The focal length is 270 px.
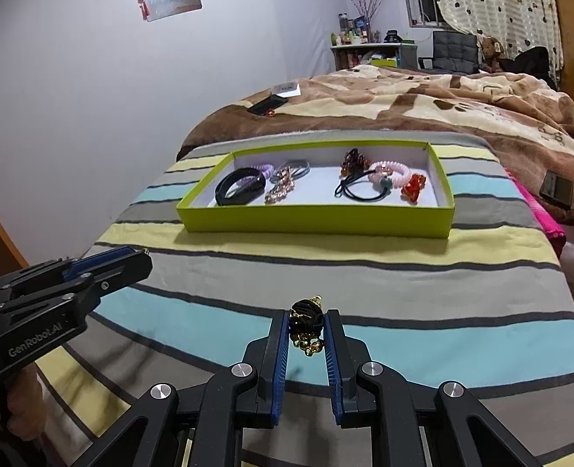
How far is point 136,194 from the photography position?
1420 millimetres

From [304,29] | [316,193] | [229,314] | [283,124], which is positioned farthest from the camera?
[304,29]

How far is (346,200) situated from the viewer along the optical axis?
0.886 feet

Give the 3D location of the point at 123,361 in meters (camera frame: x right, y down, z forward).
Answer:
(-0.138, 0.102, 0.171)

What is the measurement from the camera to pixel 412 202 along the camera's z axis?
9.67 inches

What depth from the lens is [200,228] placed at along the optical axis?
0.28 meters

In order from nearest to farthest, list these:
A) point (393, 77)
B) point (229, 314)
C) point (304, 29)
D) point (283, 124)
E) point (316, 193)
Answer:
point (229, 314) < point (316, 193) < point (283, 124) < point (393, 77) < point (304, 29)

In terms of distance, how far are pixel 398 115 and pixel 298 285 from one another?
67.8 centimetres

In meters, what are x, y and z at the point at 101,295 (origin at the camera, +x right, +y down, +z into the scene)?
(-0.107, 0.033, 0.122)

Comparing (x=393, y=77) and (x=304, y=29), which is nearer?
(x=393, y=77)

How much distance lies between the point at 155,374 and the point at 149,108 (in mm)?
1584

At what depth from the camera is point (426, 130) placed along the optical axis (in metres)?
0.56

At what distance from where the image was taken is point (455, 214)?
218 mm

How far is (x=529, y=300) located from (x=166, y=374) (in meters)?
0.28

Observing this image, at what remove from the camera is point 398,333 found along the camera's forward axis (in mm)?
150

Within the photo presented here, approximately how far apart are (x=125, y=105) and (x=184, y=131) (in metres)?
0.44

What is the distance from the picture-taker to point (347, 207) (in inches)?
8.32

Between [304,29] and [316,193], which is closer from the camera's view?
[316,193]

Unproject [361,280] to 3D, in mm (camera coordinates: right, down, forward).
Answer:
(55, 35, 190)

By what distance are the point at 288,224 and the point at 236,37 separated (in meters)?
1.89

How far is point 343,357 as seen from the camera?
0.257 feet

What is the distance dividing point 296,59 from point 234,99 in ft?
2.41

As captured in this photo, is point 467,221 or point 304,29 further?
point 304,29
